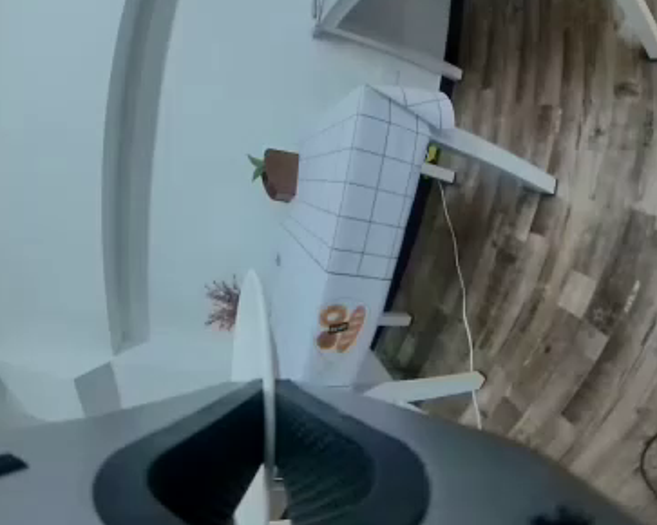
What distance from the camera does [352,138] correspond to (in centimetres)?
48.9

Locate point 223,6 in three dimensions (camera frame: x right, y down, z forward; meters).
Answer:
(-0.372, -1.027, 0.770)

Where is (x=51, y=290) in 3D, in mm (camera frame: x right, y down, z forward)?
(-1202, 153, 829)

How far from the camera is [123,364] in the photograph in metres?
1.027

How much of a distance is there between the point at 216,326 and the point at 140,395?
67.1 centimetres

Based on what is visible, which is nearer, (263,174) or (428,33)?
(263,174)

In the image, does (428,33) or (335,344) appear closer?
(335,344)

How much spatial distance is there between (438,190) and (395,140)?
88.1cm

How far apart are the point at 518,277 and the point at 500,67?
0.842 meters

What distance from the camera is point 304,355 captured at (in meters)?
0.613

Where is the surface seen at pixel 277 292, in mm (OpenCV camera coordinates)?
(-181, 110, 975)

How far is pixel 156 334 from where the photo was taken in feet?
3.960

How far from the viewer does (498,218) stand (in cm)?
98.4

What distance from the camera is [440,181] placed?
1.276 meters

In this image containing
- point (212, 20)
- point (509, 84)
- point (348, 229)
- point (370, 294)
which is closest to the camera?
point (348, 229)

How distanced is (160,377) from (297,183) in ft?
3.636

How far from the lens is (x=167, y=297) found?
3.789ft

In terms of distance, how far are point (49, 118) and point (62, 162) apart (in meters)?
0.182

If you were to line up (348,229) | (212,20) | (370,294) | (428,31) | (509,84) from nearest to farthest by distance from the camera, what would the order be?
(348,229), (370,294), (212,20), (509,84), (428,31)

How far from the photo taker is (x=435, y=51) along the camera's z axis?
106.4 cm

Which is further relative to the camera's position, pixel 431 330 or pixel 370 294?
pixel 431 330

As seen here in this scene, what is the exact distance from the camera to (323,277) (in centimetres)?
56.9

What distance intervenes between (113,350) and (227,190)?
3.093 feet
